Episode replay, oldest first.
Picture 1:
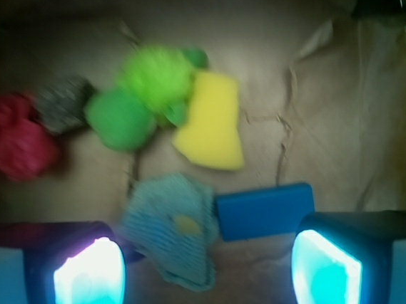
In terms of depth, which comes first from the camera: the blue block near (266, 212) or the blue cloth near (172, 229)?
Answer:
The blue cloth.
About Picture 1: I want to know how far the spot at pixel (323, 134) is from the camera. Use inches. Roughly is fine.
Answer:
6 in.
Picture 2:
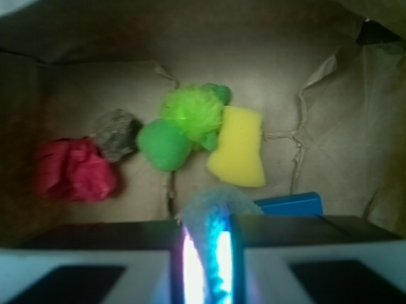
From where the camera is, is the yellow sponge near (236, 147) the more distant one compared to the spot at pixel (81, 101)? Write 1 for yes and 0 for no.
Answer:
0
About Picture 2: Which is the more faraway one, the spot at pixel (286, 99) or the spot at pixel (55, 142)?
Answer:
The spot at pixel (286, 99).
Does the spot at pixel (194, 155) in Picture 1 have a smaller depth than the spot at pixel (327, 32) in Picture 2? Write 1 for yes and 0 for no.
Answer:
1
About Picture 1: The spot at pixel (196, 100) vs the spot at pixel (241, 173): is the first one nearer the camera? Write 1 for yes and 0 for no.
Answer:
1
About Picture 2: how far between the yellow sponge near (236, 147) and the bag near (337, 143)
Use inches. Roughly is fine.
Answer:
3 in.
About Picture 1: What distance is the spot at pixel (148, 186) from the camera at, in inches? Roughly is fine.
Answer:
5 in.
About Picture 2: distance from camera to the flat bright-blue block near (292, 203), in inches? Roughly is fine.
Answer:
7 in.
